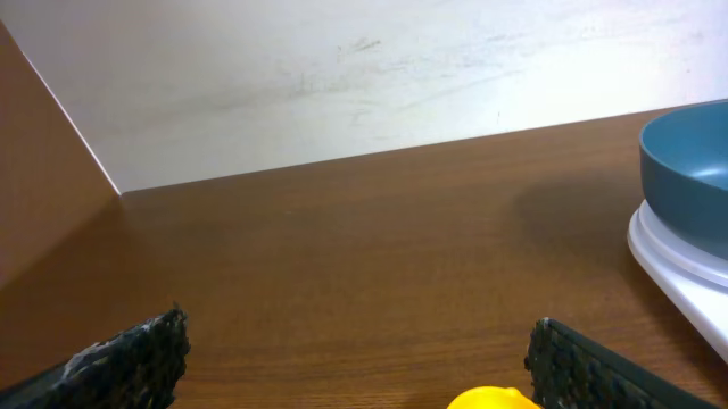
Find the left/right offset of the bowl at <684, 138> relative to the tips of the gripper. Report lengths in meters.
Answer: right by 0.273
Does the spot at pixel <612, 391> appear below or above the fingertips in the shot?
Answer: below
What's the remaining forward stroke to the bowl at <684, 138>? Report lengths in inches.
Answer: 9.3
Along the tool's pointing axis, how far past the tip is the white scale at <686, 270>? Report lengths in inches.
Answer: 5.6
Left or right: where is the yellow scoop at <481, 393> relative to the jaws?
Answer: right
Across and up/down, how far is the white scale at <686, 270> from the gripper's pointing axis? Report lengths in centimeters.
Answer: right by 23.0; down by 8.5
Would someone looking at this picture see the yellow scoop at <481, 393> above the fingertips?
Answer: no
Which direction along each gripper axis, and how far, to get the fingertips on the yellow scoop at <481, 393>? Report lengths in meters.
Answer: right by 0.067; down by 0.116; forward by 0.070
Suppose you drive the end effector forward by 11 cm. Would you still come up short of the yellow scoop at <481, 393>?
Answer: no
